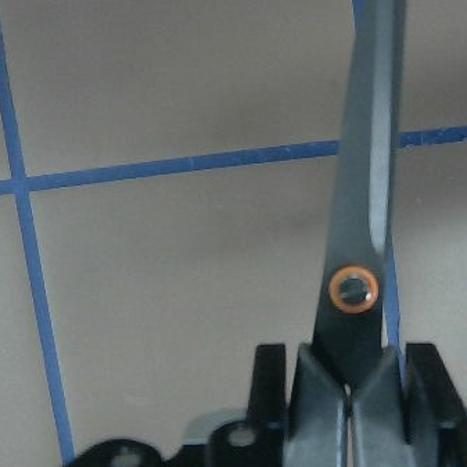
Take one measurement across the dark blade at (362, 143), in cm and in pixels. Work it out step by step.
Real size ≈ 1.2 cm
Opposite edges: (341, 142), (395, 146)
Size in the image = √((395 - 341)² + (146 - 142)²) = 54 px
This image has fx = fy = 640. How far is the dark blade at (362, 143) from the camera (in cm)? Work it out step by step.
Depth = focal length × real size / size in the image = 640 × 1.2 / 54 = 14.2 cm
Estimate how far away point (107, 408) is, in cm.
44.5
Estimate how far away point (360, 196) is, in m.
0.136
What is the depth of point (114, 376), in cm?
44.3
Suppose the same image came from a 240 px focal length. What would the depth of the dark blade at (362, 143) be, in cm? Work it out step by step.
Depth = focal length × real size / size in the image = 240 × 1.2 / 54 = 5.3 cm
